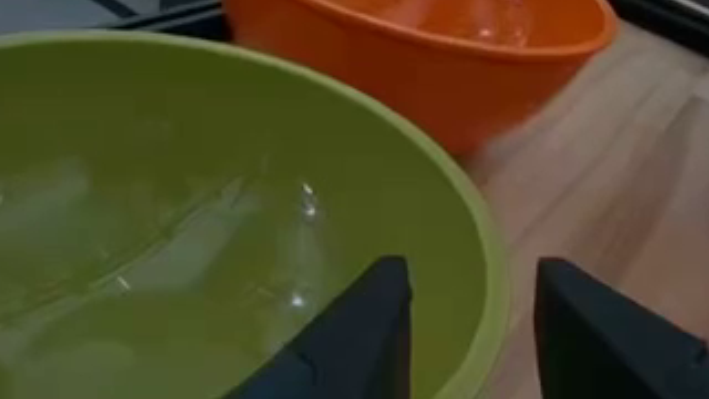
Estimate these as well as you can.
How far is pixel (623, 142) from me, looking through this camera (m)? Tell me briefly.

The estimated depth of pixel (623, 142) from the camera is 0.469 m.

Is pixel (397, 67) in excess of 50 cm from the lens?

no

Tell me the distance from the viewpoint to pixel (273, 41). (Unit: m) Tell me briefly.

The depth of pixel (273, 41) is 0.325 m.

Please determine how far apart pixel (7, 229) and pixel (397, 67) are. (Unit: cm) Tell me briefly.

Measured point to point, pixel (7, 229) and pixel (397, 67) are 15.9 cm apart.

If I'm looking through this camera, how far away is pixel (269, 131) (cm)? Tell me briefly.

The estimated depth of pixel (269, 131) from the camera is 28.2 cm.

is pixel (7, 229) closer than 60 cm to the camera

yes

